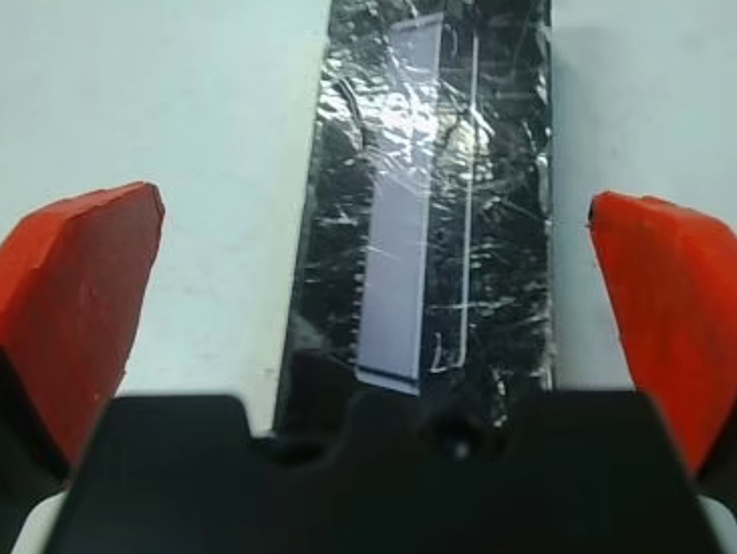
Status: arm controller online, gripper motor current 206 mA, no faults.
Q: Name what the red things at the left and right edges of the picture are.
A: gripper fingers
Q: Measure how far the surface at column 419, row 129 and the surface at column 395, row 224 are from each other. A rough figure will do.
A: The estimated distance from the surface at column 395, row 224 to the surface at column 419, row 129 is 0.02 m.
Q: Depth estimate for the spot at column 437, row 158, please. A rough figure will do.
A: The distance between the camera and the spot at column 437, row 158 comes out to 0.13 m.
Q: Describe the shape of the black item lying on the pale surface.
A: rectangular, long block
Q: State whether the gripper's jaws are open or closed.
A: open
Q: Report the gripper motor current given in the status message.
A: The gripper motor current is 206 mA.
